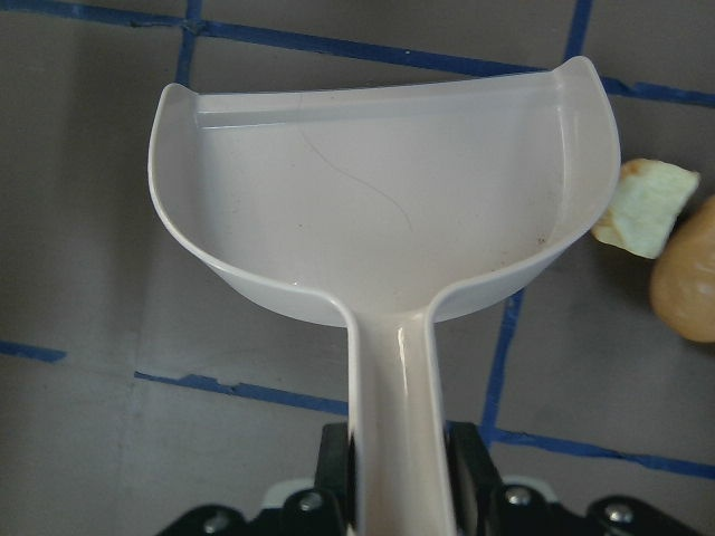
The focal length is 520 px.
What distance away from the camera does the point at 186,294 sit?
0.38 m

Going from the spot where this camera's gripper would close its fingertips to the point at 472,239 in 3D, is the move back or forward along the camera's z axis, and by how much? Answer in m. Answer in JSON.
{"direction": "forward", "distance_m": 0.089}

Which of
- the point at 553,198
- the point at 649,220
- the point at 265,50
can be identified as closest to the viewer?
the point at 553,198

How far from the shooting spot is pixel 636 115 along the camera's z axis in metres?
0.35

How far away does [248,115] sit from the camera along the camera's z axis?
0.841ft

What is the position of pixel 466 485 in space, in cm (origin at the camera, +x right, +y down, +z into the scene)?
(2.7, 5.4, 13.0)

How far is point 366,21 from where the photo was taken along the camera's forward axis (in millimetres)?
350

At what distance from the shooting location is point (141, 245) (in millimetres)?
381

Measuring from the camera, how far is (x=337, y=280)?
0.25 metres

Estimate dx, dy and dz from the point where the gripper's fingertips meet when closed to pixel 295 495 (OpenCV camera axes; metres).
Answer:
(-0.026, -0.007, -0.045)

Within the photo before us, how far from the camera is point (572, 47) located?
343 millimetres

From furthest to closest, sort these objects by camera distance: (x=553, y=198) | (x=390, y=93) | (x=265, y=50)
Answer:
(x=265, y=50), (x=390, y=93), (x=553, y=198)

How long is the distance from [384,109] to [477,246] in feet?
0.28

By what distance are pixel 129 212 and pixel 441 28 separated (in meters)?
0.26

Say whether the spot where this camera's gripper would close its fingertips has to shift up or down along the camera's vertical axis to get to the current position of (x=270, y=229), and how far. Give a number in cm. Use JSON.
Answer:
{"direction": "up", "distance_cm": 7.7}

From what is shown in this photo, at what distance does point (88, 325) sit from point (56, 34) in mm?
211

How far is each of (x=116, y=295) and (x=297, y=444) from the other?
176mm

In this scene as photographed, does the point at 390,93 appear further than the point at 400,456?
Yes

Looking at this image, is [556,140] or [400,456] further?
[556,140]

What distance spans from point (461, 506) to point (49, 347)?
0.37 meters

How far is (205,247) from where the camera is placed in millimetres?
241

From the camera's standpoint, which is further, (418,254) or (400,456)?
(418,254)

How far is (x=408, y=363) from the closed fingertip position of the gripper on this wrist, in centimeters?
2.8

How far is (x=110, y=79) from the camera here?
14.40 inches

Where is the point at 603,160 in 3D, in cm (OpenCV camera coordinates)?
(10.7, -4.7, 22.7)

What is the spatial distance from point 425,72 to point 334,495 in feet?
0.98

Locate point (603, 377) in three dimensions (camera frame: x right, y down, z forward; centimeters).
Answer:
(17.4, 7.8, 37.0)
